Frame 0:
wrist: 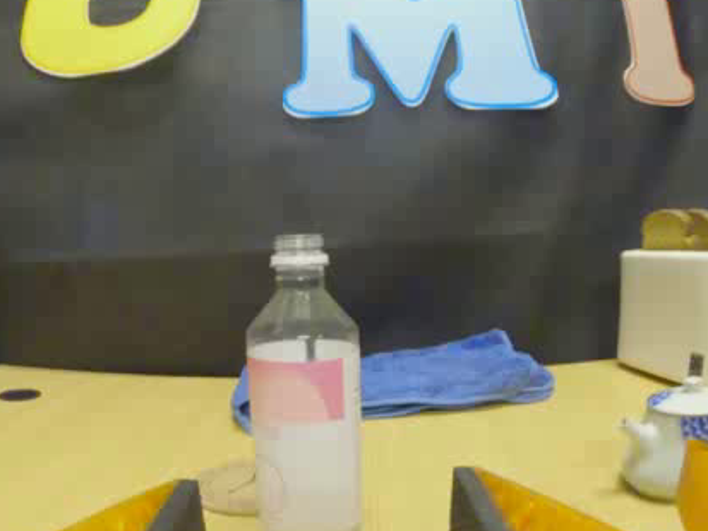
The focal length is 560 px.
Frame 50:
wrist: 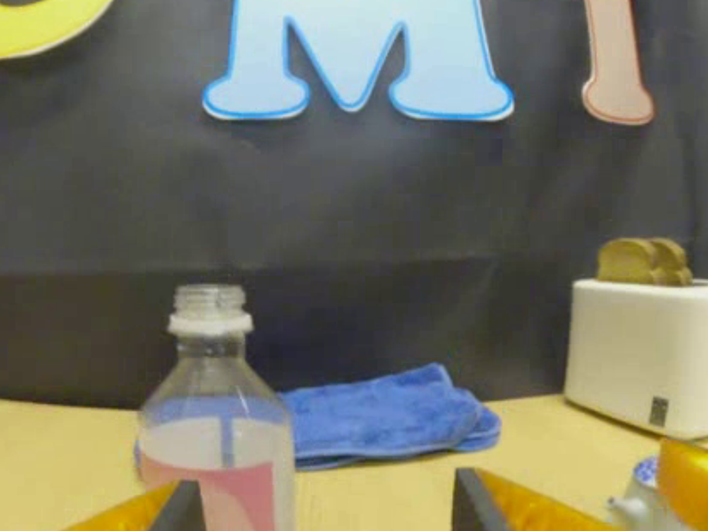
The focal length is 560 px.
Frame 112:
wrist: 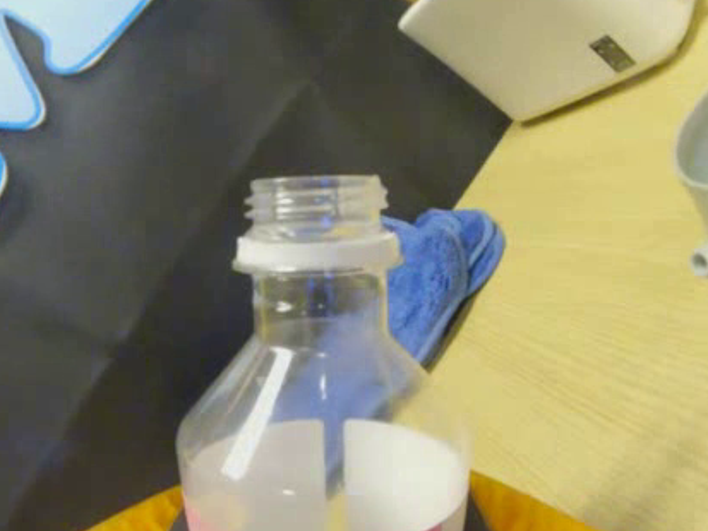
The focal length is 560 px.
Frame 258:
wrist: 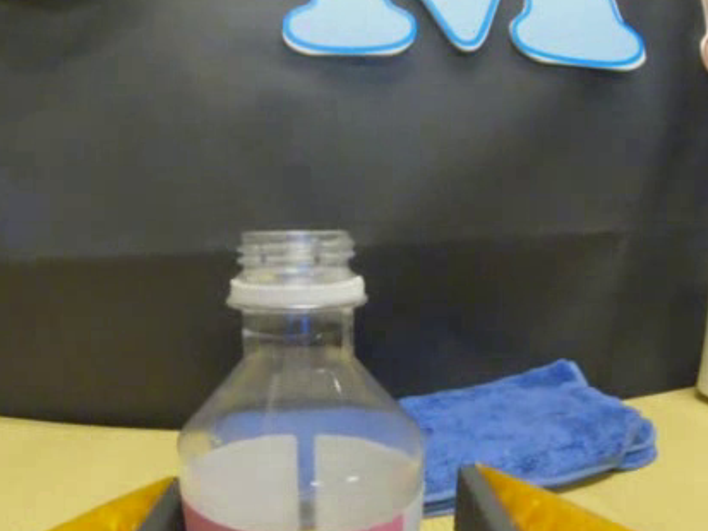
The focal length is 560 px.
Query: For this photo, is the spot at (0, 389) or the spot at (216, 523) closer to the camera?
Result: The spot at (216, 523)
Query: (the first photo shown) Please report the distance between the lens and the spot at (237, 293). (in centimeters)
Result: 72.1 centimeters
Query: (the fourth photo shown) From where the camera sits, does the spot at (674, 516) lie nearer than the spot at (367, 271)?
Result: Yes
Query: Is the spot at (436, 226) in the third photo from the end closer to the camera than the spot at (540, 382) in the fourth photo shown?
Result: No
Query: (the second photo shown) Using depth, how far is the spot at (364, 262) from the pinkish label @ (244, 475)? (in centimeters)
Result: 45.9 centimeters
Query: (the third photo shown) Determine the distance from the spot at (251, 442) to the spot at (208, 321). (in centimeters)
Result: 41.9 centimeters
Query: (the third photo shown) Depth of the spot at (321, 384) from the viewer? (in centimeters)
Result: 9.7 centimeters
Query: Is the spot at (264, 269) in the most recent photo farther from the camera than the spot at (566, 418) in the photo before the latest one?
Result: No
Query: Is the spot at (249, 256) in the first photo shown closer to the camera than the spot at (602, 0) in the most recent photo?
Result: No
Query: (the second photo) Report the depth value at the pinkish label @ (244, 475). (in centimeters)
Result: 19.0 centimeters
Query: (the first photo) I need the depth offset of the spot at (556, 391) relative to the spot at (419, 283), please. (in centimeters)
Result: -10.9 centimeters
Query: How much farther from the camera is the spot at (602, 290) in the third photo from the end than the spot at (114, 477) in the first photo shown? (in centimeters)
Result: 19.3 centimeters
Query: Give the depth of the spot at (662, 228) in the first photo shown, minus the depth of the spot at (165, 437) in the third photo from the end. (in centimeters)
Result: 43.3 centimeters
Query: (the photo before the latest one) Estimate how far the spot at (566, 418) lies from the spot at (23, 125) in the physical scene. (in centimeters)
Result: 50.5 centimeters
